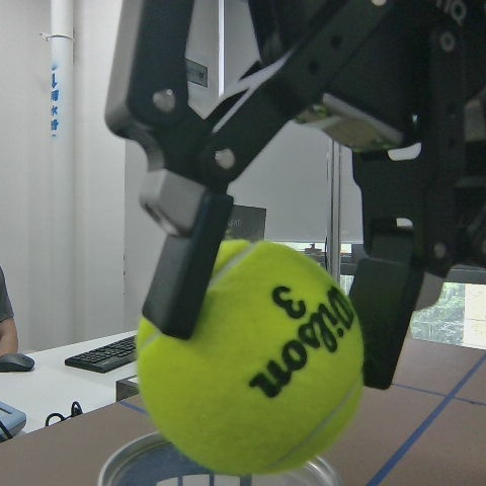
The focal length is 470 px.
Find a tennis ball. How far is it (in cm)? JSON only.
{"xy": [252, 395], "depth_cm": 11.6}
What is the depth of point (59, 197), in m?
2.50
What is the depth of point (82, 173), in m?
2.54
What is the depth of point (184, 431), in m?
0.12
